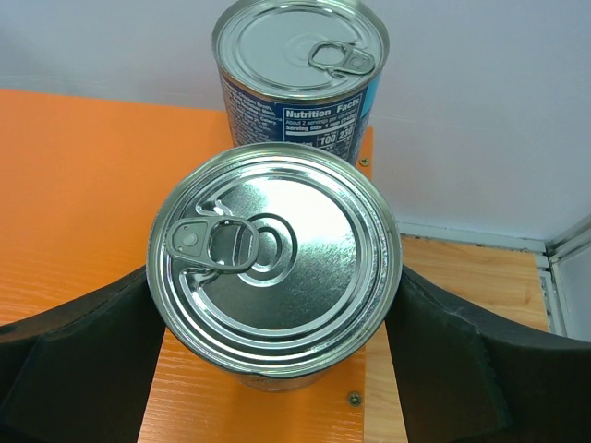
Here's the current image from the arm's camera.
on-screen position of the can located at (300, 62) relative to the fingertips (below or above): above
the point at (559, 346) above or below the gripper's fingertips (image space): below
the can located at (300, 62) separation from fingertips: 0.096 m
